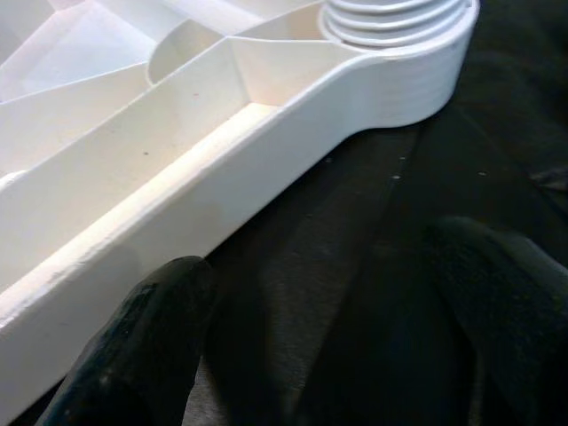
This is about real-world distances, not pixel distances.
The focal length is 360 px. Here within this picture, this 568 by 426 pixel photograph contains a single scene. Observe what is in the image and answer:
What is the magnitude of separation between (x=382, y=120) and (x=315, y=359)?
89 mm

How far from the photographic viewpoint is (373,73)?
119 mm

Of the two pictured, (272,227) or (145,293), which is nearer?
(145,293)

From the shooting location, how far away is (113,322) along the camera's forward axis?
0.07 meters

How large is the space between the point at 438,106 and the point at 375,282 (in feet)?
0.25

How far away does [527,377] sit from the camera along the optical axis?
0.204 ft

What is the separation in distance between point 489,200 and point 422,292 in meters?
0.04

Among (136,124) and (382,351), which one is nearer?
(382,351)

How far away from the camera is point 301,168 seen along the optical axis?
0.413ft

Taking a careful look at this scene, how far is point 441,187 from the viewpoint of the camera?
124 mm

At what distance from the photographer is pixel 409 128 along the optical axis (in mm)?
142

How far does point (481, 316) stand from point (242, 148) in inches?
2.71

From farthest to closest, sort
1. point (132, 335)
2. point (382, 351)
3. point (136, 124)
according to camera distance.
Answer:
point (136, 124)
point (382, 351)
point (132, 335)

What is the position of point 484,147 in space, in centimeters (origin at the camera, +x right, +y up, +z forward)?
(7.4, 2.2, 13.2)

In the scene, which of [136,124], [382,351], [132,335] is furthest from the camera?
[136,124]

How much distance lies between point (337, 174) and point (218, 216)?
0.05m

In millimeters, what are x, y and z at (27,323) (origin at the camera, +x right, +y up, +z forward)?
(-54, -24, 76)

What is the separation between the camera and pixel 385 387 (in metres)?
0.09

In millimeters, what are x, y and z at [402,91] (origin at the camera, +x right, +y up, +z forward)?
(41, 41, 126)

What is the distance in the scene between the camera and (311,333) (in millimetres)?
100

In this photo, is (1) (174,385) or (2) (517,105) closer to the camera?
(1) (174,385)

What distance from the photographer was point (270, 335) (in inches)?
3.97

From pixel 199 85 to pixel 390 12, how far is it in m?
0.08
